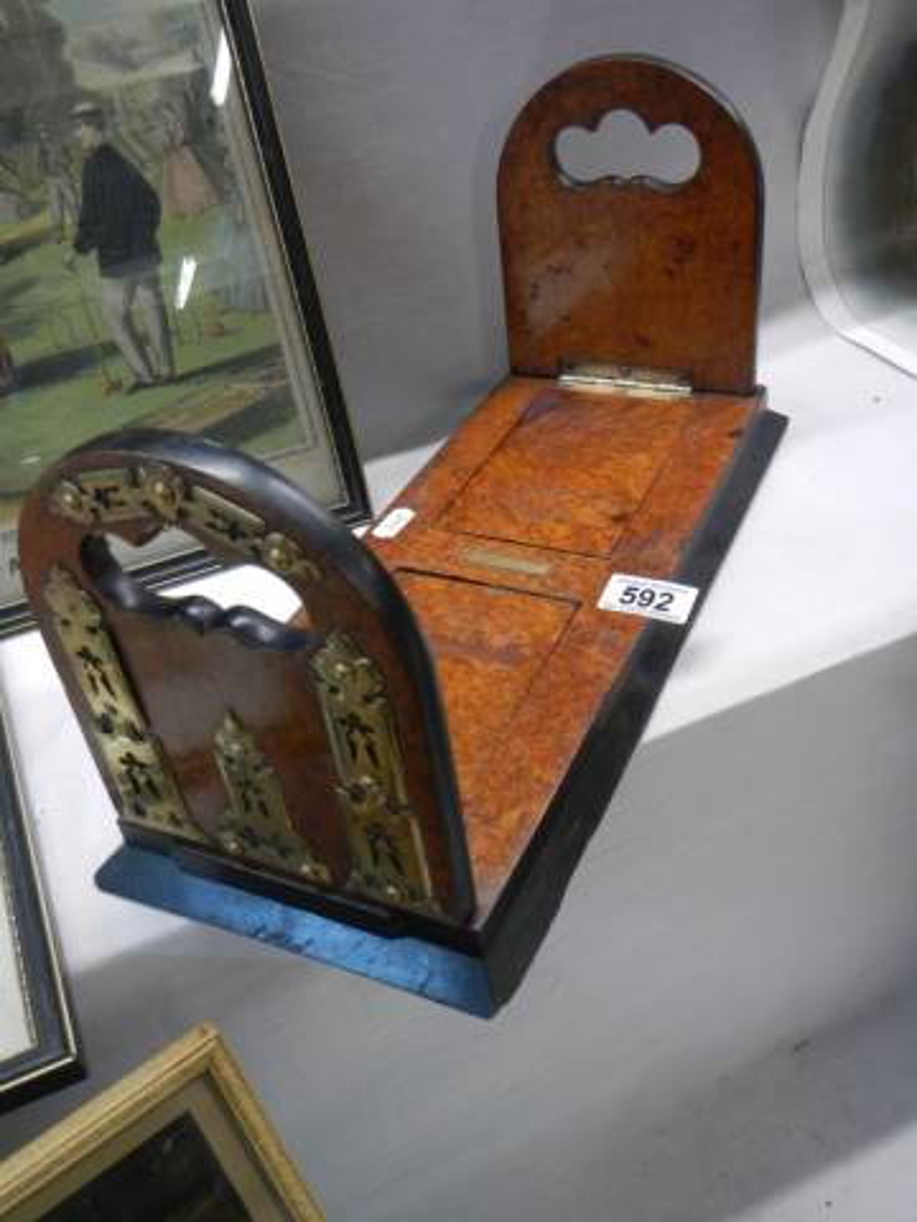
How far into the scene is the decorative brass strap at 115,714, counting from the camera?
approx. 53.8 cm
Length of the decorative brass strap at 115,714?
approx. 8.9 cm
